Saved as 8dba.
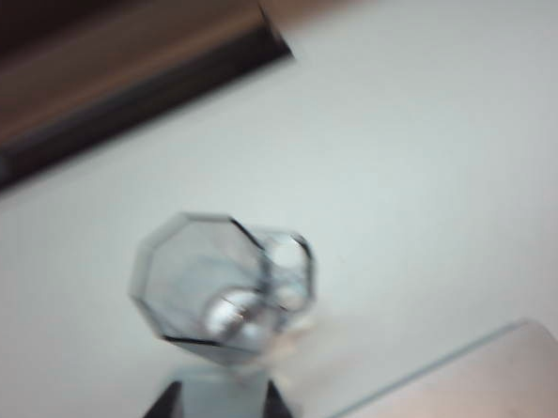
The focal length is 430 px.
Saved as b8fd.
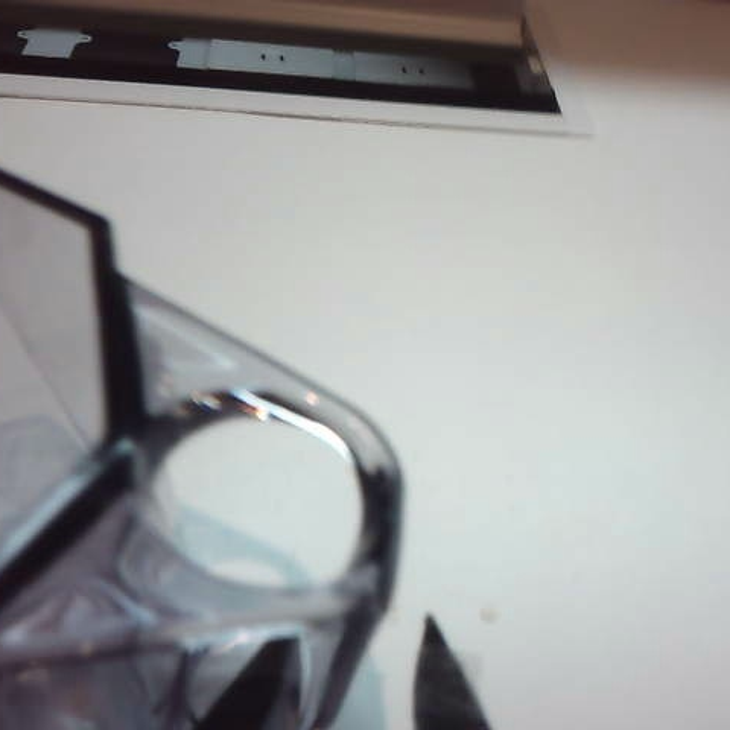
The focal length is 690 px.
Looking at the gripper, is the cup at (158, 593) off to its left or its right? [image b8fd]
Left.
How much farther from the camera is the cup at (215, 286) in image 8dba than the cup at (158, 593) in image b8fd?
18.8 cm.
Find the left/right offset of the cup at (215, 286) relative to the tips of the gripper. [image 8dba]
Left: 3.4 cm.
